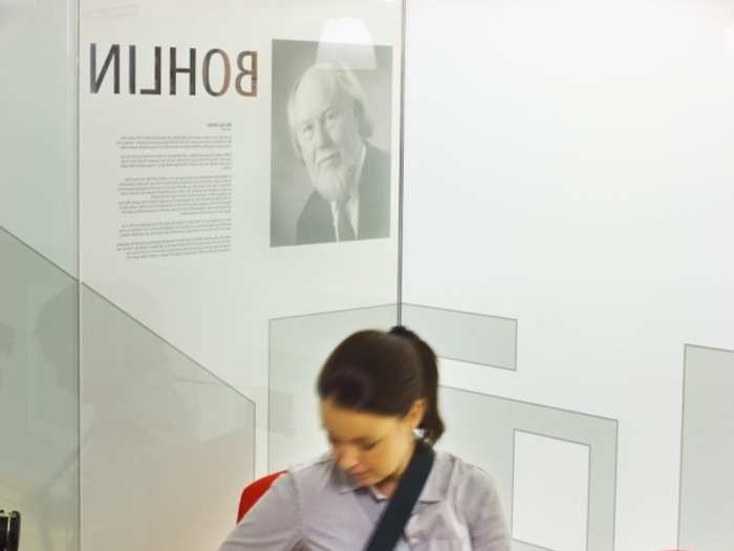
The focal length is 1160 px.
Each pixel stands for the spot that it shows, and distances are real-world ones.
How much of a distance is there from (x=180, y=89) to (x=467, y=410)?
161 cm

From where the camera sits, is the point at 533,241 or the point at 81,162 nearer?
the point at 81,162

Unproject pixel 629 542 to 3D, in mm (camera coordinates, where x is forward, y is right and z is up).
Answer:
(3877, 876, -888)

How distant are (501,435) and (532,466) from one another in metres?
0.17

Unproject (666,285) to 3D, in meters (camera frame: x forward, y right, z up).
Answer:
(3.74, 0.96, -0.03)

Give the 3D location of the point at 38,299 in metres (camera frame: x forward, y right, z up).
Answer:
(3.42, -0.97, -0.07)

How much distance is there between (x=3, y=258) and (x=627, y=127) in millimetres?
2006

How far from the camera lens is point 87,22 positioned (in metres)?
3.43

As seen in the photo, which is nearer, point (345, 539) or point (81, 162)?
point (345, 539)

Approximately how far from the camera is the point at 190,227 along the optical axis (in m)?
3.78

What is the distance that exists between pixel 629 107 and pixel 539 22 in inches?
18.9

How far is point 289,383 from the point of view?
4.17 m

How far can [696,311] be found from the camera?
366 cm

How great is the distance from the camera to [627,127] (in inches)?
150

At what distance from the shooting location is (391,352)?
195 centimetres

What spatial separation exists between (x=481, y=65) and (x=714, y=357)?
1354 millimetres

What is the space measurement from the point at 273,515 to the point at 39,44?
6.37ft

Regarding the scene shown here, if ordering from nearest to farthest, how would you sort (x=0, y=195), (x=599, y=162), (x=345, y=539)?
1. (x=345, y=539)
2. (x=0, y=195)
3. (x=599, y=162)

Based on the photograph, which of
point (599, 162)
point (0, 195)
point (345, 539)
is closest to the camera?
point (345, 539)

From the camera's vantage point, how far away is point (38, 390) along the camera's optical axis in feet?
11.3

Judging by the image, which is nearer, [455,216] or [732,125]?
[732,125]

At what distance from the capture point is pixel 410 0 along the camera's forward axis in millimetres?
4383

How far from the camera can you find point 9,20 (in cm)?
327
